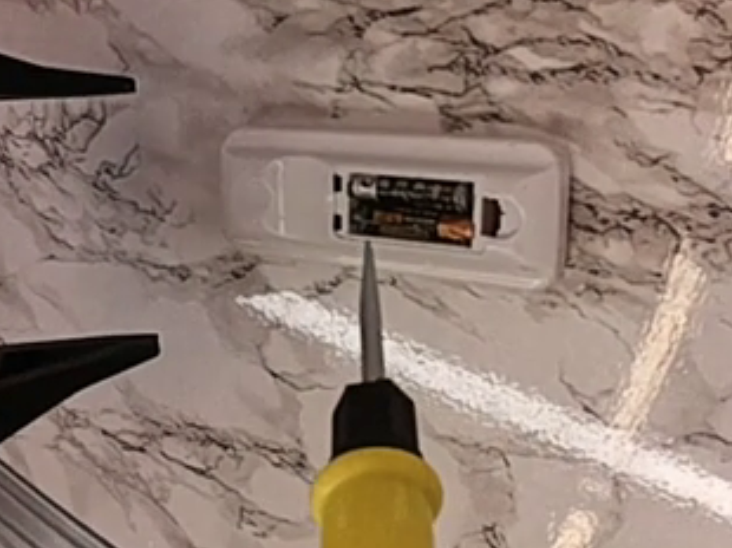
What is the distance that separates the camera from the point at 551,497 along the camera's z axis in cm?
29.0

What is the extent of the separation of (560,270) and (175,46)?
184mm

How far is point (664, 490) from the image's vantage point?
0.269 metres

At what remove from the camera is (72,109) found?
36.3 cm

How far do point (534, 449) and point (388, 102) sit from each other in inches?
5.37

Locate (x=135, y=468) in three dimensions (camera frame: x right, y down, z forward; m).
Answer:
(-0.116, 0.100, 0.395)

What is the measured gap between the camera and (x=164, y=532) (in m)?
0.396

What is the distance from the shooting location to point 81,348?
0.921 feet

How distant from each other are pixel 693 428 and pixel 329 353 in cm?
14.2

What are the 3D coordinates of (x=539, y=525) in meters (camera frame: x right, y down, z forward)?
(0.065, 0.096, 0.295)

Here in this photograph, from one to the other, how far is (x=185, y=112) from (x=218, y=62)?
2.7 centimetres

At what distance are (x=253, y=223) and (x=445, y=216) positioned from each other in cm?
7.5

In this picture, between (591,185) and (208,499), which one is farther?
(208,499)

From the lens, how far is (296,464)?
1.127 feet

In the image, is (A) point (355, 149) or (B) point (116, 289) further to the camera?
(B) point (116, 289)

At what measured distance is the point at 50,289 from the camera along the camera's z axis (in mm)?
396

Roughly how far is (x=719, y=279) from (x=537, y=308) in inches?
2.50

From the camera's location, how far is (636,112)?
24.6cm

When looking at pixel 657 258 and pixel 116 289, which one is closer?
pixel 657 258

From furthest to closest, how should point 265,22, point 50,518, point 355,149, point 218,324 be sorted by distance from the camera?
point 50,518, point 218,324, point 265,22, point 355,149

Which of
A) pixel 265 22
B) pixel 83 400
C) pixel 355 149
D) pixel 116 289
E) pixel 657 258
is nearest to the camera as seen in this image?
pixel 657 258

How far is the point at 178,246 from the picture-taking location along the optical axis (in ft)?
1.141

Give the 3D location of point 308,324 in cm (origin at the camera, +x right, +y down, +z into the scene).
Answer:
(-2.3, 2.0, 32.4)
